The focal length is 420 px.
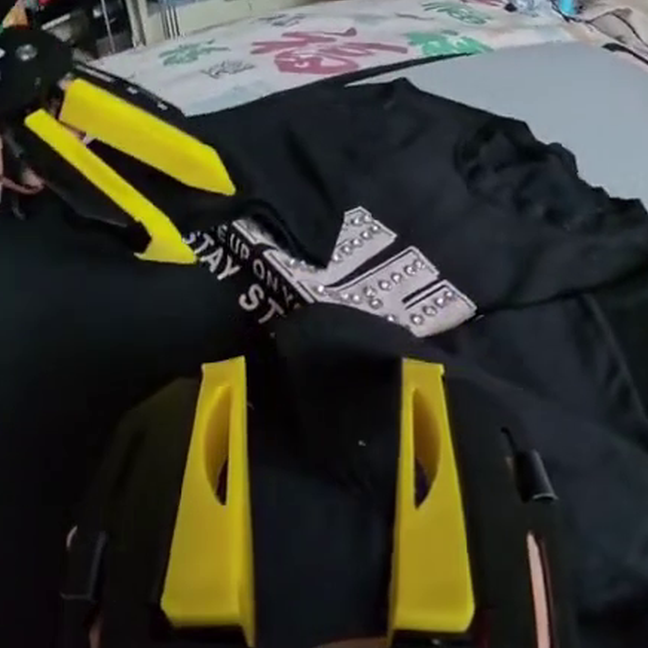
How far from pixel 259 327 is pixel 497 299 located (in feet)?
0.97

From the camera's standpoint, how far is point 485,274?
0.53 m

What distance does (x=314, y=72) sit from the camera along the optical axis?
3.179 feet

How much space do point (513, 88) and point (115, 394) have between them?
114.6 cm

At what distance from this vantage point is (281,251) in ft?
1.75

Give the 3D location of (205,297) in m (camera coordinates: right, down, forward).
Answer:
(-0.144, -0.033, 0.501)

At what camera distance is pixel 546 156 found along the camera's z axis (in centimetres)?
71.4

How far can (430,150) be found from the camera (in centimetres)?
69.9

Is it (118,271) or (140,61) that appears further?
(140,61)

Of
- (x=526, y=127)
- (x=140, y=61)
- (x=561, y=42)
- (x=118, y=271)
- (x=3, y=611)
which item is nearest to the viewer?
(x=3, y=611)

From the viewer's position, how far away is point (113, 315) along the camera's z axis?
1.586 ft

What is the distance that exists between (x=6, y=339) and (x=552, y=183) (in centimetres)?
88.9

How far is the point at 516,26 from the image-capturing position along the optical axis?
58.82 inches

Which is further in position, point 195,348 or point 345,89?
point 345,89

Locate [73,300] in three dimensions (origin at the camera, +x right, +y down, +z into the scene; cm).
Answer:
(-32.9, -3.7, 49.7)

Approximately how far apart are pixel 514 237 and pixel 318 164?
0.32 metres

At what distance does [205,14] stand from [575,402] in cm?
481.0

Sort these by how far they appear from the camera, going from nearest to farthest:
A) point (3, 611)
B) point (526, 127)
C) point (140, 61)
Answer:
1. point (3, 611)
2. point (526, 127)
3. point (140, 61)

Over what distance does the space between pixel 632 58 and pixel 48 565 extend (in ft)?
8.81

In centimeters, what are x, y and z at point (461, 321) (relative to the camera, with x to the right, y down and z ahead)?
(16.4, -0.5, 48.7)

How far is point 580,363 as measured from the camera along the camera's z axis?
45.5 cm

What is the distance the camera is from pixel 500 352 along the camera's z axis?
0.46 m

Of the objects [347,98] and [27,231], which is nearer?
[27,231]
